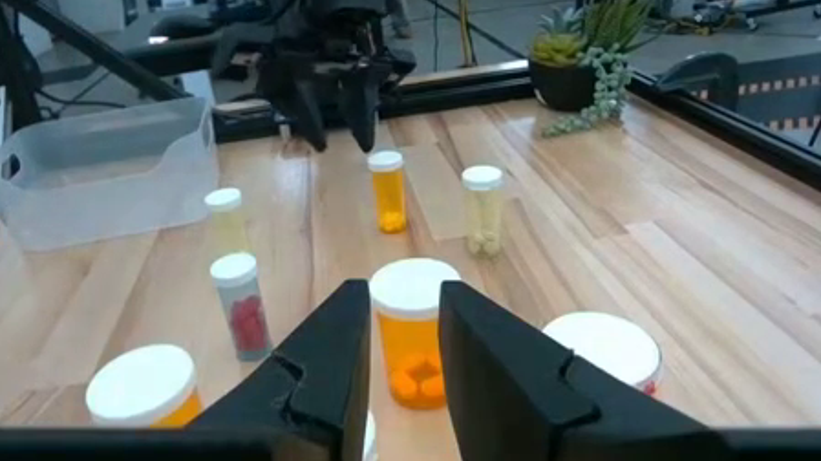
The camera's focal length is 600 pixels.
[request] If this photo were cropped to just its right half, would most of the white cap at x=145, y=383 survive the crop?
[reply] no
[request] Camera's view: is leftward or rightward the way to push the white cap at x=145, y=383 so it ends up touching the small whitish medicine bottle at x=481, y=178?
[reply] rightward
[request] Subtracting the camera distance of the white cap at x=145, y=383 from that of the small whitish medicine bottle at x=481, y=178, is the result positive or negative?
[reply] positive
